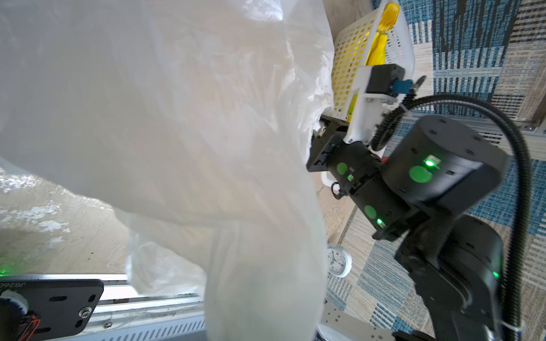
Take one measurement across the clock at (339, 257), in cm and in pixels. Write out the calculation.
True size ≈ 11.3 cm
Opposite edges: (338, 277), (340, 245)
Size in pixels = sqrt((340 - 338)^2 + (277 - 245)^2) = 32 px
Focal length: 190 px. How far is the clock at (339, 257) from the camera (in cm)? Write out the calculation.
Depth = focal length * true size / size in pixels = 190 * 11.3 / 32 = 67.1 cm
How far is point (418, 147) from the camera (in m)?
0.168
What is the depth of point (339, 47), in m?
0.438
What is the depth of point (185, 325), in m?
0.382
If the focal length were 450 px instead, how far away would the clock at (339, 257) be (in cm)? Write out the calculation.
Depth = focal length * true size / size in pixels = 450 * 11.3 / 32 = 158.9 cm
